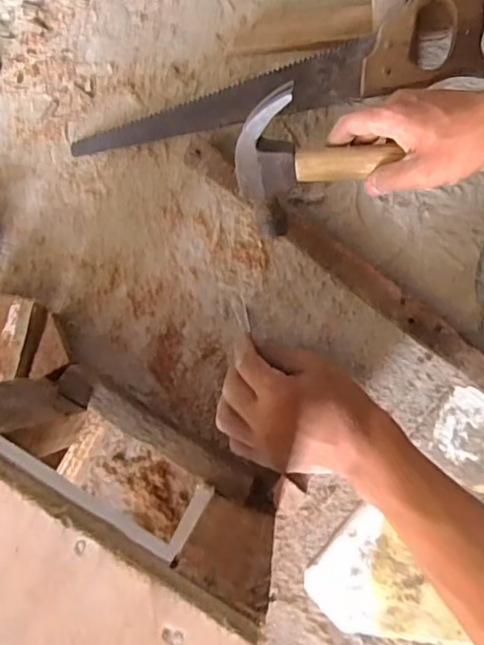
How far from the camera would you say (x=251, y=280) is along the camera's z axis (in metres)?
0.52

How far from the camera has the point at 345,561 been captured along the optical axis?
0.50 meters

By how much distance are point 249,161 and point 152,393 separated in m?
0.22

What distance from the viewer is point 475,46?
424 mm

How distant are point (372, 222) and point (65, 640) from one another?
0.36 m

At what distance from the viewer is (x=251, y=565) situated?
37.2 centimetres

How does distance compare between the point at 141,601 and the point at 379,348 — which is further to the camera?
the point at 379,348

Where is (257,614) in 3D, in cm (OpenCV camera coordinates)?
(1.2, 12.7, 31.9)

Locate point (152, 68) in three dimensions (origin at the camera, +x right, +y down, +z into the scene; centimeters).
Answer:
(-9.3, -26.8, 53.7)

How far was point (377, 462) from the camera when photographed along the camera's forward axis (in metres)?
0.41

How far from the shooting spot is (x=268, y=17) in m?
0.51

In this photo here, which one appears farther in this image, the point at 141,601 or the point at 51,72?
the point at 51,72

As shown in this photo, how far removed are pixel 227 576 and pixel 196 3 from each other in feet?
1.66

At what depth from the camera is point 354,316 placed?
19.99 inches

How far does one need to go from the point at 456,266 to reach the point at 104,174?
1.138 feet

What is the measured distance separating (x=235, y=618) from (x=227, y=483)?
0.574 ft

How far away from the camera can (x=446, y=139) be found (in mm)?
350

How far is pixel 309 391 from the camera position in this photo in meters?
0.44

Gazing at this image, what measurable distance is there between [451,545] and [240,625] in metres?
0.13

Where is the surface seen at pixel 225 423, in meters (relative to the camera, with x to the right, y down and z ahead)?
(-0.008, 0.064, 0.471)
